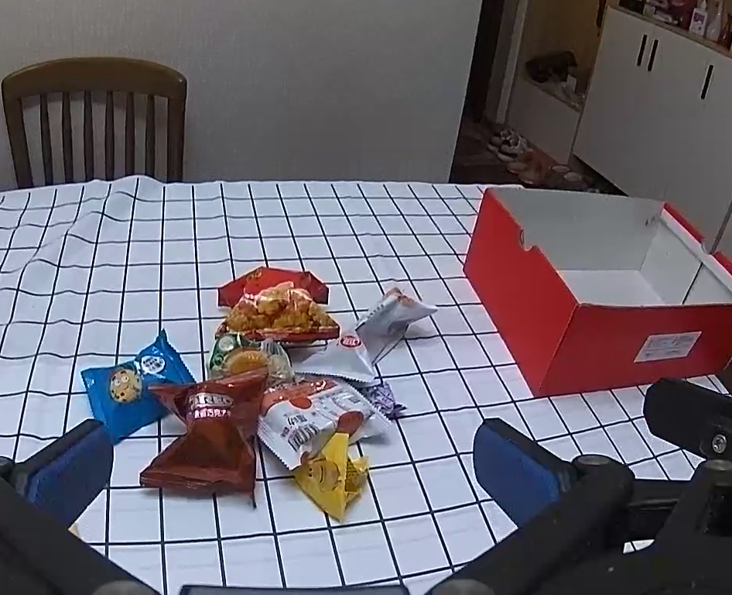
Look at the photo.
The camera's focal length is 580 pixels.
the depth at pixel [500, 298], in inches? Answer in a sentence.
Pixel [500, 298] lies at roughly 23.2 inches from the camera.

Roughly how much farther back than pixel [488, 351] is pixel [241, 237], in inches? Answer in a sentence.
How much farther pixel [241, 237] is than pixel [488, 351] from the camera: 3.7 inches.

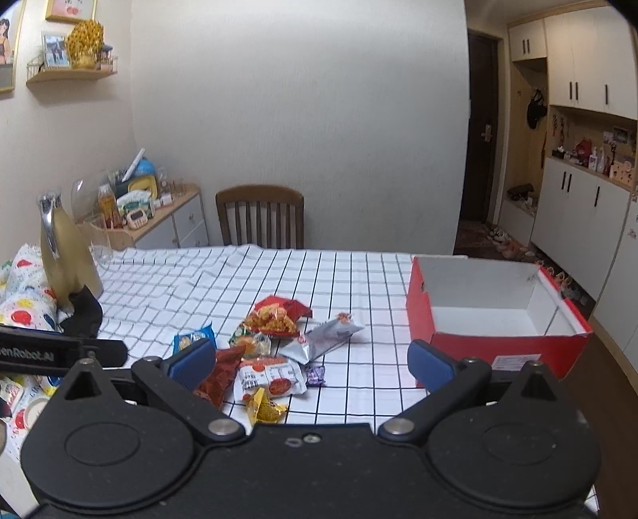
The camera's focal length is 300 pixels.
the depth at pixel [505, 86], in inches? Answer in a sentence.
Pixel [505, 86] lies at roughly 81.6 inches from the camera.

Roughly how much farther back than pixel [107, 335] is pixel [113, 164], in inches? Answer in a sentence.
How much farther pixel [113, 164] is than pixel [107, 335] from the camera: 23.6 inches.

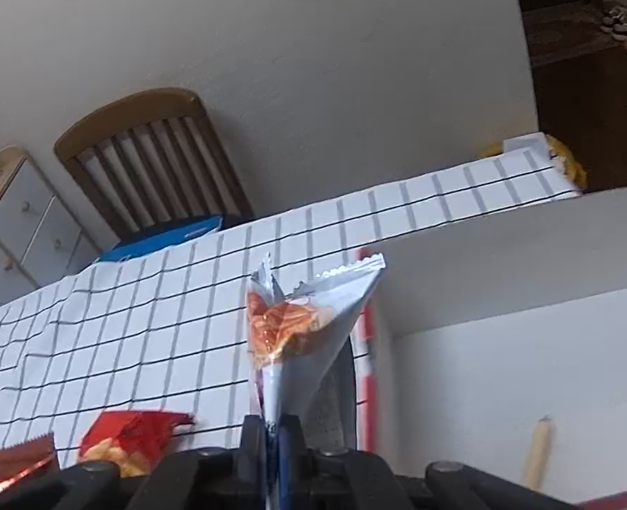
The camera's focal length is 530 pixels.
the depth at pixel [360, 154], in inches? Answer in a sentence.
Pixel [360, 154] lies at roughly 53.0 inches from the camera.

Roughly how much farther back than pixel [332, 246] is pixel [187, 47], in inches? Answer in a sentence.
How much farther pixel [187, 47] is than pixel [332, 246] from the camera: 21.9 inches.

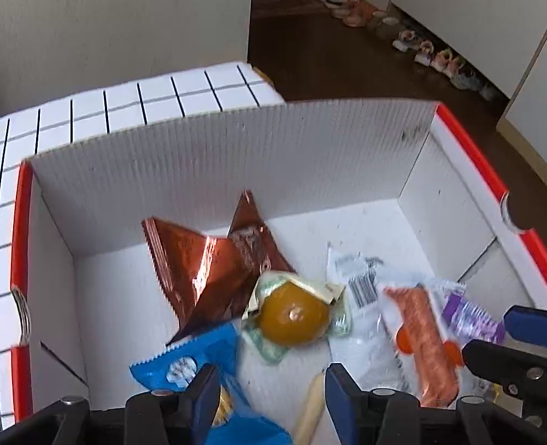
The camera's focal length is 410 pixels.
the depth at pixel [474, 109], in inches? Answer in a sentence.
Pixel [474, 109] lies at roughly 71.7 inches from the camera.

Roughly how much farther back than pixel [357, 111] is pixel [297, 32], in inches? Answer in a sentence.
How much farther pixel [297, 32] is than pixel [357, 111] from the camera: 72.3 inches.

